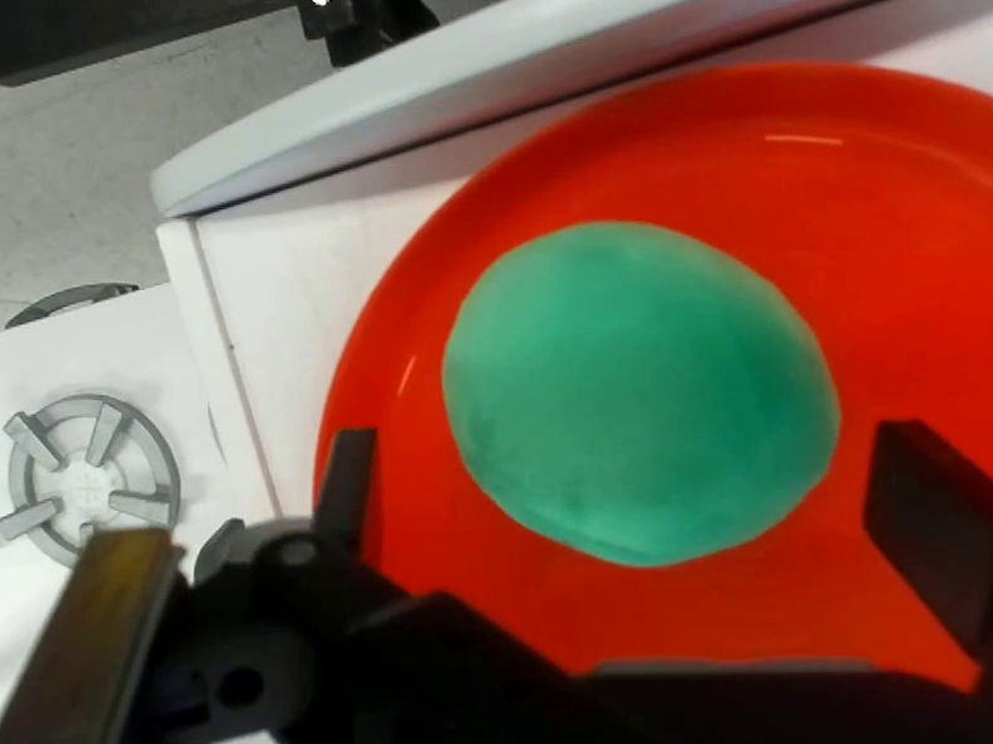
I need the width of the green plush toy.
Around 0.068 m.

